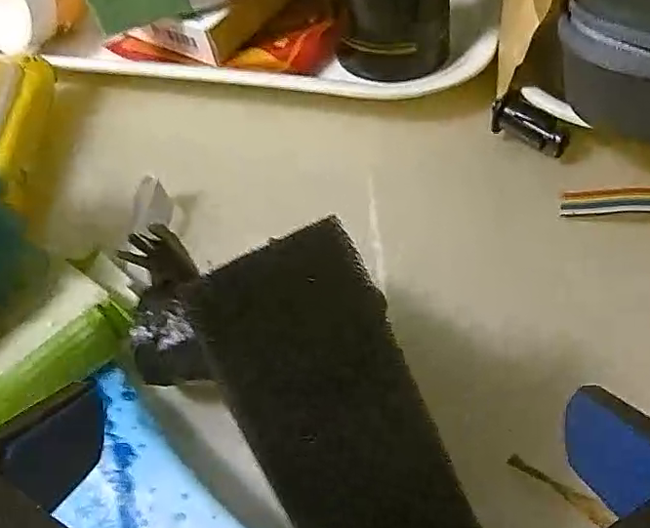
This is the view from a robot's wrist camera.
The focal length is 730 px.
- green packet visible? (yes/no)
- Yes
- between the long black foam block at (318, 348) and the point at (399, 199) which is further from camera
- The point at (399, 199)
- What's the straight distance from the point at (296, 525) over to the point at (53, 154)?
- Roughly 27.8 cm
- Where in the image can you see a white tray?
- (250, 75)
